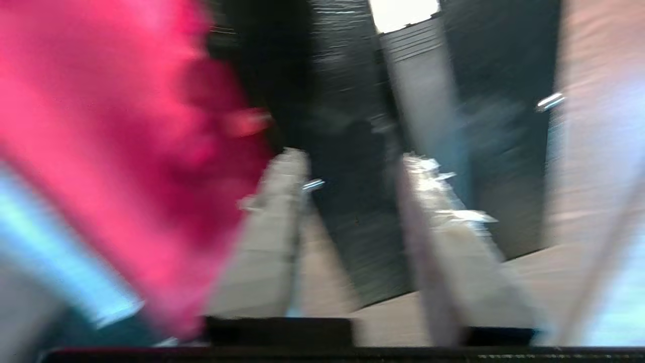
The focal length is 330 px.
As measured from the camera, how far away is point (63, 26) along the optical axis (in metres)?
0.201

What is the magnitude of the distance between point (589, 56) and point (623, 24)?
0.113 feet

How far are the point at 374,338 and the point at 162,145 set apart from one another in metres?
0.409

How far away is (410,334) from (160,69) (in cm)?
48.4

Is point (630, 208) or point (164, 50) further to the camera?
point (630, 208)

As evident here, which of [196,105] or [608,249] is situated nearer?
[196,105]

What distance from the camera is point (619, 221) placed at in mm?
447

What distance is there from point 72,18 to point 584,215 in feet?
1.871

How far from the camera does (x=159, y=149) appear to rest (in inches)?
10.16

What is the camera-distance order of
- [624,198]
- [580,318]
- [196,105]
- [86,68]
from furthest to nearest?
[580,318], [624,198], [196,105], [86,68]

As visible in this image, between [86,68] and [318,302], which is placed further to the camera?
[318,302]

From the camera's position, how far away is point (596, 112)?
13.66 inches

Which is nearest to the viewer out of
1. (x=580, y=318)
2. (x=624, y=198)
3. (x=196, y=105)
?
(x=196, y=105)

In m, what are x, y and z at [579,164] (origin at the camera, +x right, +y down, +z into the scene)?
(0.301, -0.022, 0.381)

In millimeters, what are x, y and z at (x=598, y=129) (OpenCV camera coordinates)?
(305, -59, 359)

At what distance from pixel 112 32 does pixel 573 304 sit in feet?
2.366

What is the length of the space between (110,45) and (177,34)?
4.8 centimetres

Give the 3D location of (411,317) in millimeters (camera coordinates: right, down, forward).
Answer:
(129, 198, 479)

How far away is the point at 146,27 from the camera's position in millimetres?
239

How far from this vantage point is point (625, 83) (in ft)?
1.096

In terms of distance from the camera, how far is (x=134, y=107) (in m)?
0.243

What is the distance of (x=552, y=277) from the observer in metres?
0.486

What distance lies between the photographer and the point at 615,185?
408mm
